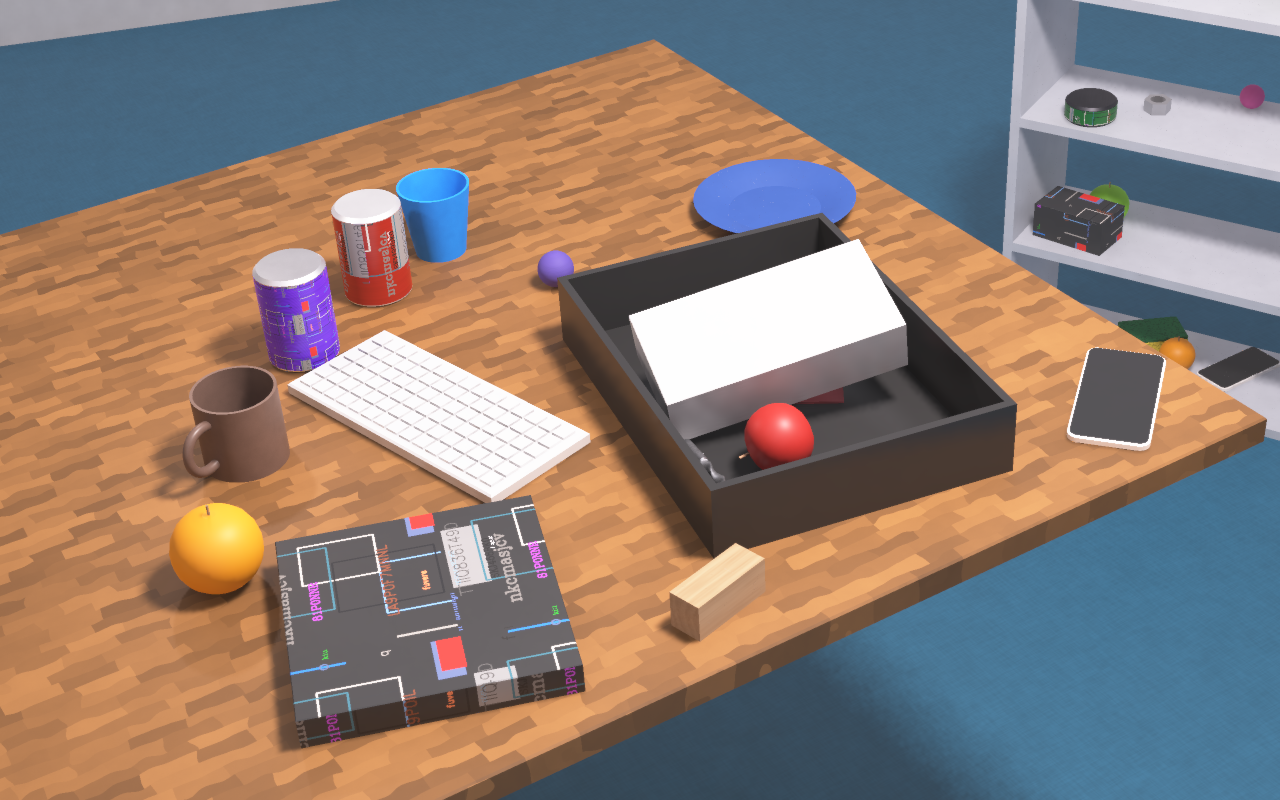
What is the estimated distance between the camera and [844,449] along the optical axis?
166.6 centimetres

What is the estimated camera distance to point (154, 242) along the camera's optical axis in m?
2.21

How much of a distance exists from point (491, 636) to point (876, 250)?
2.475 ft

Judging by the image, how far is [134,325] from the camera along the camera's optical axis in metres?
2.05

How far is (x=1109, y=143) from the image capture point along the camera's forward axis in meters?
3.10

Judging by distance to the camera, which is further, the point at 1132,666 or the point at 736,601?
the point at 1132,666

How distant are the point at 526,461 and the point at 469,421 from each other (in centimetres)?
9.2

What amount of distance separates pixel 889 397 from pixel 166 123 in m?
3.04

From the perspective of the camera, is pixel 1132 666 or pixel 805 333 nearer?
pixel 805 333

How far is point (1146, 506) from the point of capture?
10.110 feet

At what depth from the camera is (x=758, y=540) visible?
5.503 feet

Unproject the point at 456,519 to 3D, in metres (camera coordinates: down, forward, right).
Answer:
(0.106, 1.687, -0.163)

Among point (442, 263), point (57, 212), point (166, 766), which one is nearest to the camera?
point (166, 766)

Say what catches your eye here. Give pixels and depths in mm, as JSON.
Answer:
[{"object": "cup", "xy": [436, 212], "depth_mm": 2083}, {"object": "keyboard", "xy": [439, 416], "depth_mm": 1847}]

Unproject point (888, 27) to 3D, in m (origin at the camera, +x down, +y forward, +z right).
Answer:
(-0.925, 4.712, 0.617)

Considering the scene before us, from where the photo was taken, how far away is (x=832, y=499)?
1.69 meters

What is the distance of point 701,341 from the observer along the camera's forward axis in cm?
179.4

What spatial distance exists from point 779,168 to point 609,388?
0.50 metres
